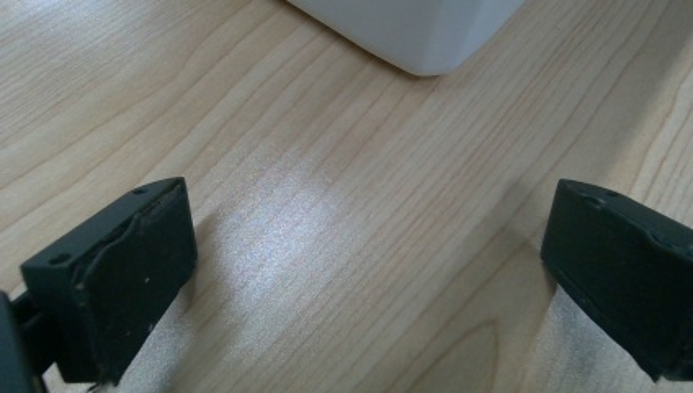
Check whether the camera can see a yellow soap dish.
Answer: no
Find the depth of pixel (x=391, y=200).
Answer: 4.2 inches
Is there a white box in view?
Answer: yes
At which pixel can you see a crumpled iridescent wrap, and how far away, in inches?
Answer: no crumpled iridescent wrap in this image
